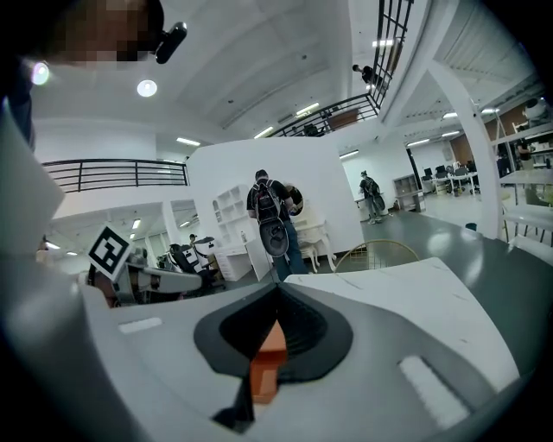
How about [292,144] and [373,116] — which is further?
[373,116]

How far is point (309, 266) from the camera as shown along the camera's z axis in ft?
7.177

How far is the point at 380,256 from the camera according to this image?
165.0 cm

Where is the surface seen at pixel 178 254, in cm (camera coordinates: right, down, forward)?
(-159.2, 55.4, 175.3)

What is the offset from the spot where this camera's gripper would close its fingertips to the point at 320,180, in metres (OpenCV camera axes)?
(0.722, -0.704, 1.980)

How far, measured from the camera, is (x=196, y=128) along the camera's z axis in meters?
4.296

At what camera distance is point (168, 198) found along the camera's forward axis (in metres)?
2.889

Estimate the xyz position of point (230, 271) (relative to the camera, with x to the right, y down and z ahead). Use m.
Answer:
(-0.988, 1.070, 2.495)

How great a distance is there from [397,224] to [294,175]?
2.727 metres

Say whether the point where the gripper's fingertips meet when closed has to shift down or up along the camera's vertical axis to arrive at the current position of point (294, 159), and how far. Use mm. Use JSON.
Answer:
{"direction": "up", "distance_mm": 1126}

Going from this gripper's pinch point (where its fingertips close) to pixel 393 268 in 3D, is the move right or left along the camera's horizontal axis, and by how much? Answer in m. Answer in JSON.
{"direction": "right", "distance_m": 0.451}

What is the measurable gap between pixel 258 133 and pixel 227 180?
524.0 cm

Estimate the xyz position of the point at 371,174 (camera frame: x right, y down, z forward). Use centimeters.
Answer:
(304.8, -147.5, 365.0)

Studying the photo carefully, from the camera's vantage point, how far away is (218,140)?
5.290 m

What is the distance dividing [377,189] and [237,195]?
364.4 cm

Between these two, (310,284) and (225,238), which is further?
(225,238)

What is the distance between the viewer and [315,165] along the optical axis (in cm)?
207.6

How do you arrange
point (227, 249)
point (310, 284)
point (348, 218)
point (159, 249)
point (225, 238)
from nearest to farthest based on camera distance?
point (310, 284) → point (348, 218) → point (227, 249) → point (225, 238) → point (159, 249)

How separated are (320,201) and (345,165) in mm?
2813

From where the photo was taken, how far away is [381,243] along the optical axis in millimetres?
1983

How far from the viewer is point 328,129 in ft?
10.604

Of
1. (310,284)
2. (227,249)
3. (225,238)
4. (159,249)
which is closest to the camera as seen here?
(310,284)

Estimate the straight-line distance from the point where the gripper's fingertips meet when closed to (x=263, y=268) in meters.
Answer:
2.549

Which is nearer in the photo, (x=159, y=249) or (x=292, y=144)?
(x=292, y=144)

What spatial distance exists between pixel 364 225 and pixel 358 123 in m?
2.803

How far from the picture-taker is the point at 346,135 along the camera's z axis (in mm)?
3012

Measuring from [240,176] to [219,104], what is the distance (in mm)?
4216
